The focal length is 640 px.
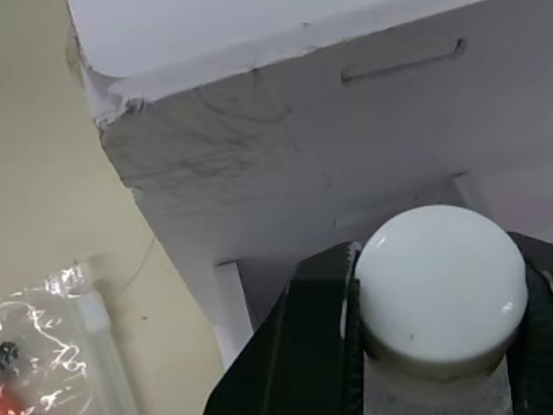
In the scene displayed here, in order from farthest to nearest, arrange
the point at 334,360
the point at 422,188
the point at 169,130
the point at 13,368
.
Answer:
the point at 13,368 > the point at 422,188 > the point at 169,130 > the point at 334,360

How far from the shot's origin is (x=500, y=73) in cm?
9.7

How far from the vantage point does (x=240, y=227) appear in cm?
12.3

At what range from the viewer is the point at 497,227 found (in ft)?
0.27

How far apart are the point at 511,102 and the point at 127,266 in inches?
5.41

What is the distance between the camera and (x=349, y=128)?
10.1cm

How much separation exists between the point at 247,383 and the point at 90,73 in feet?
0.16

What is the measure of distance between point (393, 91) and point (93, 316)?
0.14 m

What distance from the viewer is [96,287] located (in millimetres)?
205

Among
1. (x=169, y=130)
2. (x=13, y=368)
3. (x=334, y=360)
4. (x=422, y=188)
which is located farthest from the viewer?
(x=13, y=368)

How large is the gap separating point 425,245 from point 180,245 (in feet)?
0.18

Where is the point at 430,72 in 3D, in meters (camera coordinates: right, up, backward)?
(0.023, 0.020, -0.093)

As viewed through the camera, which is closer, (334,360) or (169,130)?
(334,360)

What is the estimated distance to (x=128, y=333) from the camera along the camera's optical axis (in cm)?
19.9

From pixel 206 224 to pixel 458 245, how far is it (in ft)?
0.17

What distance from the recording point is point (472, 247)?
0.265 feet

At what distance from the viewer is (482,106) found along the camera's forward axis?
4.15 inches

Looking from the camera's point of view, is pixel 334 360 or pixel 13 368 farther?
pixel 13 368

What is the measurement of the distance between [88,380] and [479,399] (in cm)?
13.5

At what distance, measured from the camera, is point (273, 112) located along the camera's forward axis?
0.09m

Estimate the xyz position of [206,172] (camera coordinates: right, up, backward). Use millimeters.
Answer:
(-11, 6, -103)

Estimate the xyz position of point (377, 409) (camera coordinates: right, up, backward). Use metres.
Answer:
(0.015, -0.030, -0.095)

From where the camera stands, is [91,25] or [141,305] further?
[141,305]
